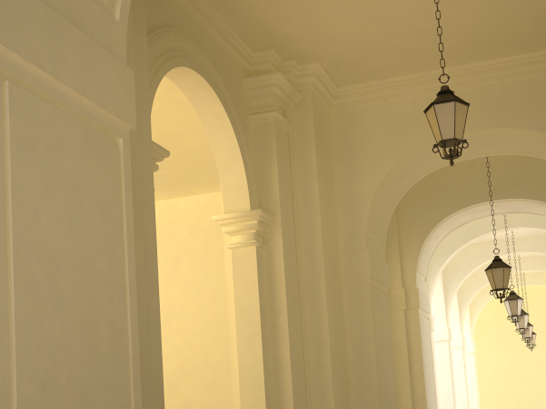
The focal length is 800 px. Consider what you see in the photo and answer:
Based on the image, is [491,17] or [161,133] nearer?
[491,17]

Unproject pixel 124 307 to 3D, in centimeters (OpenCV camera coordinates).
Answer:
(-96, 67, 521)

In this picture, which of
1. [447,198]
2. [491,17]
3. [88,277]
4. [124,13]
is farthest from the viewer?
[447,198]

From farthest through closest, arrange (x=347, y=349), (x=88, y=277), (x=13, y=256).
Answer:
1. (x=347, y=349)
2. (x=88, y=277)
3. (x=13, y=256)

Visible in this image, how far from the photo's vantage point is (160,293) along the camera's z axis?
60.4 ft

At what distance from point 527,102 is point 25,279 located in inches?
369

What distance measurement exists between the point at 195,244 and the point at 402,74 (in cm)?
756

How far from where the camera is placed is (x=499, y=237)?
80.2ft

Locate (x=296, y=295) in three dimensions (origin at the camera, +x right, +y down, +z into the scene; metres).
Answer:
(0.33, 1.27, 11.12)

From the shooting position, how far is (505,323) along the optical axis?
120 ft

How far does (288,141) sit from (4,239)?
7.82 metres

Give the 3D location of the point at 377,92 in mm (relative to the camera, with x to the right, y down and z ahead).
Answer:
(1641, -1741, 12698)

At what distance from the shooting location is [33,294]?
4.36 metres

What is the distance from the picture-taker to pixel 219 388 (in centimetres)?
1737

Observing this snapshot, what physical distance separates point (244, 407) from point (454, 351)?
64.2 feet

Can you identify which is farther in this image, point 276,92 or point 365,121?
point 365,121

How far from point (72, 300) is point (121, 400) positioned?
2.48 ft

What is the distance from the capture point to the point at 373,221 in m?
12.8

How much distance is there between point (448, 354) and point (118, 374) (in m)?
20.9

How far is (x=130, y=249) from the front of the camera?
17.8ft

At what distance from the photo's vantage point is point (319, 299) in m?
11.3

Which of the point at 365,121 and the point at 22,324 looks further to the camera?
the point at 365,121

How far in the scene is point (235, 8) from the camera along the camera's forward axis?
10.4 meters
